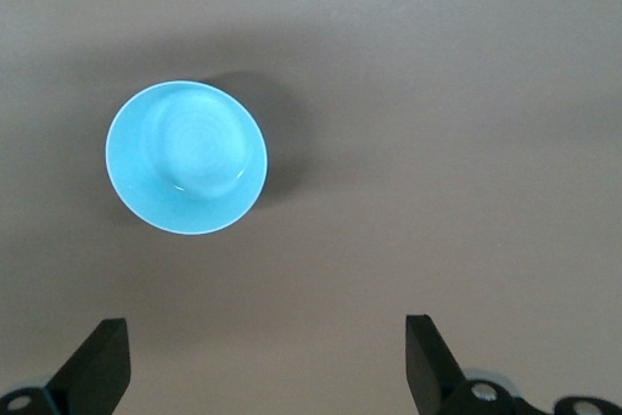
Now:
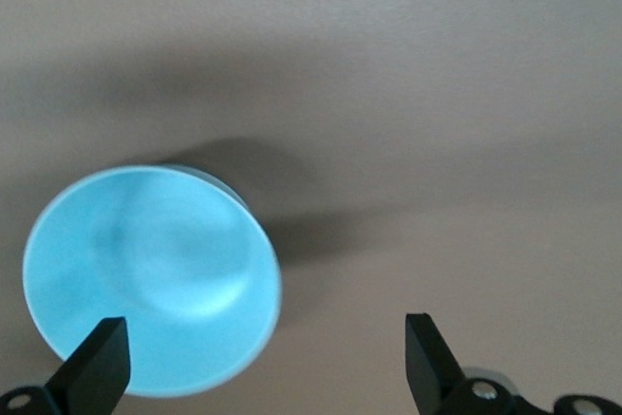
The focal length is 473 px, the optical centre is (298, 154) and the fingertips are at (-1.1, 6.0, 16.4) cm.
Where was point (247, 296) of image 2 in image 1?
[245, 180]
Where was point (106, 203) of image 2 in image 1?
[156, 108]
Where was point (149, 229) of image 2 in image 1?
[181, 129]
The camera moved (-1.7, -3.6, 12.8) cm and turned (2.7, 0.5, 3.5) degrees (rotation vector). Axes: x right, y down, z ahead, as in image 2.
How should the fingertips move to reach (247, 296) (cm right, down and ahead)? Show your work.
Same point in image 1: (245, 180)
Lens distortion: small
Corrected for the turn = (245, 180) rotated by (-2.7, -0.5, -3.5) degrees = (243, 206)
Disparity in y = 206 - 296 = -90 px
Pixels from centre = 206 - 154 = 52 px
Depth = (focal length · move down - pixels from centre · move ahead) / disparity = (473 · (-3.6) - 52 · 12.8) / (-90) = (-1702.8 - 665.6) / (-90) = -2368.4 / (-90) = 26.3 cm
Right of the camera = (x - centre x) · depth / focal length = (247 - 298) · 26.3 / 473 = -2.8 cm
Down from the camera = (y - centre y) · depth / focal length = (296 - 154) · 26.3 / 473 = 7.9 cm
From the fingertips = (right, down, depth) - fingertips = (-2.8, 7.9, 26.3) - (-1.1, 6.0, 16.4) = (-1.7, 1.9, 9.9) cm
Between the fingers? no
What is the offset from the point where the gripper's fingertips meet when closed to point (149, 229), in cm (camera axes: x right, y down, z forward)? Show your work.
Same point in image 1: (181, 129)
Lens distortion: small
Corrected for the turn = (181, 129) rotated by (-2.7, -0.5, -3.5) degrees = (176, 159)
Disparity in y = 159 - 229 = -70 px
Pixels from centre = 159 - 154 = 5 px
Depth = (focal length · move down - pixels from centre · move ahead) / disparity = (473 · (-3.6) - 5 · 12.8) / (-70) = (-1702.8 - 64) / (-70) = -1766.8 / (-70) = 25.2 cm
Right of the camera = (x - centre x) · depth / focal length = (149 - 298) · 25.2 / 473 = -7.9 cm
Down from the camera = (y - centre y) · depth / focal length = (229 - 154) · 25.2 / 473 = 4.0 cm
From the fingertips = (right, down, depth) - fingertips = (-7.9, 4.0, 25.2) - (-1.1, 6.0, 16.4) = (-6.8, -2.0, 8.8) cm
Between the fingers? no
